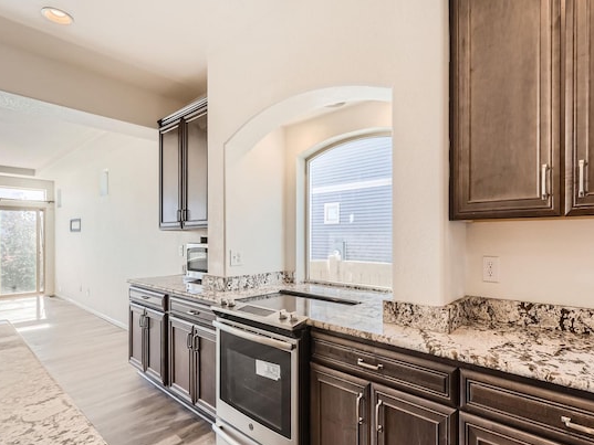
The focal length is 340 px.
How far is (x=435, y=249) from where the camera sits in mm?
1596

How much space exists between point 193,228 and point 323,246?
1.20m

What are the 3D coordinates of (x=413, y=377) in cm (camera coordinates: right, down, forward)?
(49, 65, 139)

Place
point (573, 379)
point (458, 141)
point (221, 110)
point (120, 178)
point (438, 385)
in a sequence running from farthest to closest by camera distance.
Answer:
point (120, 178)
point (221, 110)
point (458, 141)
point (438, 385)
point (573, 379)

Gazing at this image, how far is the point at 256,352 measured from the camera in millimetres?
1956

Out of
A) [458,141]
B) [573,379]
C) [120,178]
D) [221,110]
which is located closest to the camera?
[573,379]

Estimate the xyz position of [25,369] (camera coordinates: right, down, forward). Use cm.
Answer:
(-83, 45, 105)

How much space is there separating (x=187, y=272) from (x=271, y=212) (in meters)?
1.08

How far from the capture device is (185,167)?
3.23 m

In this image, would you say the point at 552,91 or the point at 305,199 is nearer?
the point at 552,91

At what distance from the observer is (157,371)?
2.97 meters

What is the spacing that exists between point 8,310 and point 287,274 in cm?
617

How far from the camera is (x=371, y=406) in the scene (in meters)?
1.51

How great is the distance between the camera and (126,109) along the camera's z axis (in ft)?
10.9

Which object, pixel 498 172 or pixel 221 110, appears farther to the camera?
pixel 221 110

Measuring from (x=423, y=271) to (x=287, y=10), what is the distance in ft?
6.05

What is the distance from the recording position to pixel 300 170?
319cm

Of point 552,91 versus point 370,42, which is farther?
point 370,42

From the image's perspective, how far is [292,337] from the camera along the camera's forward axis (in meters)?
1.76

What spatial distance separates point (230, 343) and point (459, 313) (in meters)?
1.36

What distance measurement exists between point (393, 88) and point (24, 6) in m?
2.35

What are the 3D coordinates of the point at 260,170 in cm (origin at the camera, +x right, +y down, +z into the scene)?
(-31, -45, 301)

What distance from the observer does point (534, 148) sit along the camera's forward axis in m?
1.41
